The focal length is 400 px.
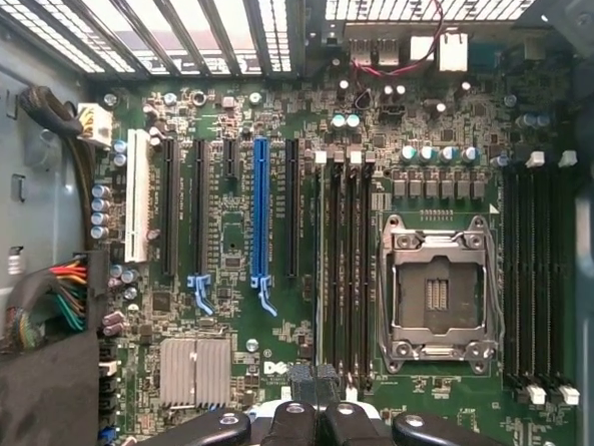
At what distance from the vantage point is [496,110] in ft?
0.87

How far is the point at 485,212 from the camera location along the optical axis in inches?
10.37

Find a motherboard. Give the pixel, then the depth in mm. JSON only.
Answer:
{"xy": [224, 230], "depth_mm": 266}

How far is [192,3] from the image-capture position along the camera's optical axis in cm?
18.3

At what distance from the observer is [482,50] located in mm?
257

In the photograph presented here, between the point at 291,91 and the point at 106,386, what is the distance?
0.761 ft

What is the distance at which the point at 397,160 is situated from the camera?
266mm

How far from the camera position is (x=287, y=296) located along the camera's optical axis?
26.4cm

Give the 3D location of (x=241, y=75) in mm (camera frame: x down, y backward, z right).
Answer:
(-99, -264, -37)

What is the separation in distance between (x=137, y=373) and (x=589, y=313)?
0.976 feet

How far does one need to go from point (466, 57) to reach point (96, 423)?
12.47 inches

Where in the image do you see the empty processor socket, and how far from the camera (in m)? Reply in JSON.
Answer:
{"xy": [438, 290], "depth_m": 0.260}

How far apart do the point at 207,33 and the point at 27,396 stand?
20.0 centimetres

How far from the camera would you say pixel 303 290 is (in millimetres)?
264

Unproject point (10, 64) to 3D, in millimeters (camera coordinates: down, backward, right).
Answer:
(-82, -201, -148)

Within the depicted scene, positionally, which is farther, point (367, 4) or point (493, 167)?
point (493, 167)

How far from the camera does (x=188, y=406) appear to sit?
0.844 feet

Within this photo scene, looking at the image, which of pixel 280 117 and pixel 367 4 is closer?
pixel 367 4

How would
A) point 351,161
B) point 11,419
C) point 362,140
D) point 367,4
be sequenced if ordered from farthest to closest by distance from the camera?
point 362,140
point 351,161
point 367,4
point 11,419
